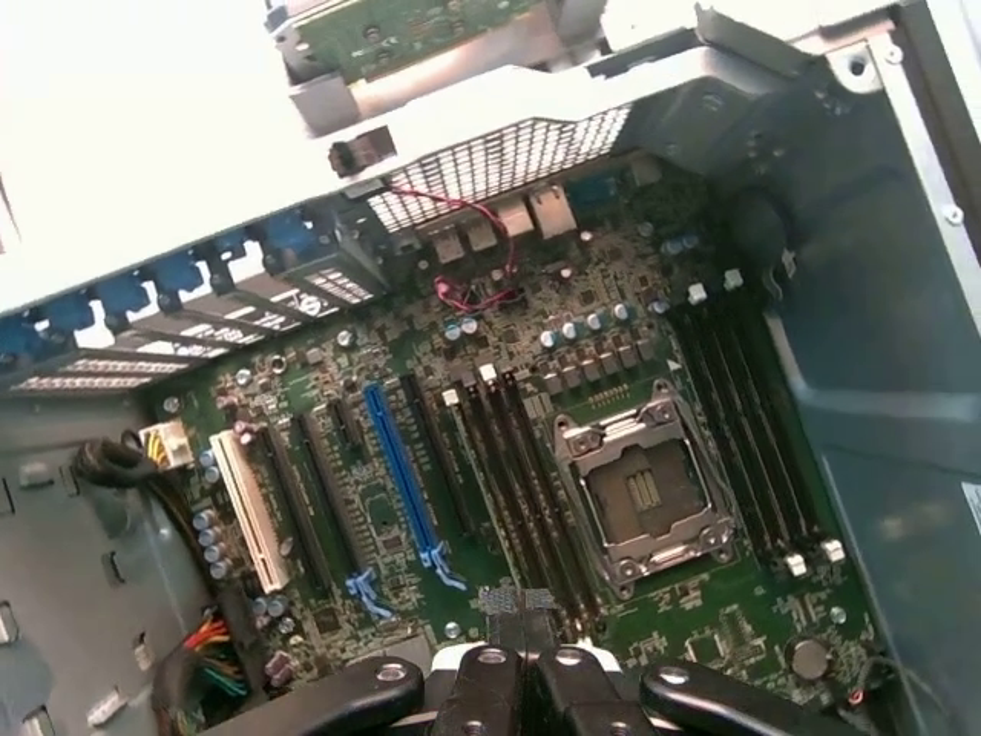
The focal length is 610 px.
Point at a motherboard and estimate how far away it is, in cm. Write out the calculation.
Pixel: (584, 443)
Endpoints: (249, 597), (793, 408)
Apparent size = √((793 − 249)² + (597 − 408)²) = 576 px
Physical size ≈ 30.9 cm
Depth = focal length × physical size ÷ apparent size = 610 × 30.9 ÷ 576 = 32.7 cm
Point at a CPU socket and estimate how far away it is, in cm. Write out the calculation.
Pixel: (649, 494)
Endpoints: (618, 414), (673, 565)
Apparent size = √((673 − 618)² + (565 − 414)²) = 161 px
Physical size ≈ 8.5 cm
Depth = focal length × physical size ÷ apparent size = 610 × 8.5 ÷ 161 = 32.2 cm
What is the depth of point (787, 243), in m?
0.28
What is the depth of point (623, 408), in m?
0.32
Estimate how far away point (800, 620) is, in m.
0.32
